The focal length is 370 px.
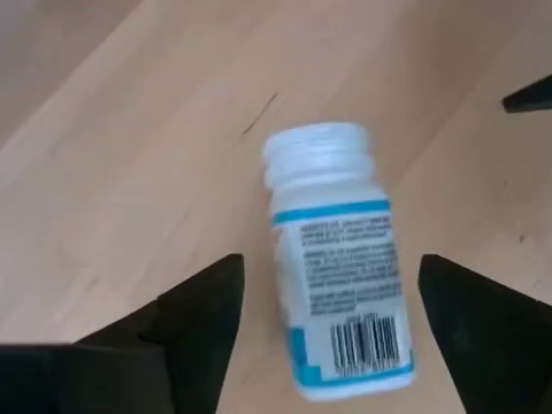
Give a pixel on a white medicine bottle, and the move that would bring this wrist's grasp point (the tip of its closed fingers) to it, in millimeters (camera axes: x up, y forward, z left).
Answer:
(338, 276), offset (0, 0, -3)

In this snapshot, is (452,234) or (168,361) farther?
(452,234)

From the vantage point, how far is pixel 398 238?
159mm

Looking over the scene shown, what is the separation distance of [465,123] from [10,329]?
210 mm

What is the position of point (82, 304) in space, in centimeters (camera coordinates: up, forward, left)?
(-3.9, 15.3, 7.8)

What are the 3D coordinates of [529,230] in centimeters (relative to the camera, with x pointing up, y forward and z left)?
(-1.1, 16.0, -11.4)

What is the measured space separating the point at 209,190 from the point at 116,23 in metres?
0.08

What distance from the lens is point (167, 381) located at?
0.07m

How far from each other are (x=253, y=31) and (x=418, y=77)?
0.251ft

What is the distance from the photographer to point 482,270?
0.16 meters

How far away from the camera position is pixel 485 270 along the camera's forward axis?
15.8cm

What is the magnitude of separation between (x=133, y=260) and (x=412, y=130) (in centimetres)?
13.2

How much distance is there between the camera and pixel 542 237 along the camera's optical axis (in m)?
0.16

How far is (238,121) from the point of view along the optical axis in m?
0.16

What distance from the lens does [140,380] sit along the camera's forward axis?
0.06 metres

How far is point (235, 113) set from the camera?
16.2 centimetres

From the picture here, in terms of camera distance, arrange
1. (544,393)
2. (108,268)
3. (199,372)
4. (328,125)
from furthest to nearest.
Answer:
1. (108,268)
2. (328,125)
3. (199,372)
4. (544,393)

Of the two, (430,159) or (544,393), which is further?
(430,159)
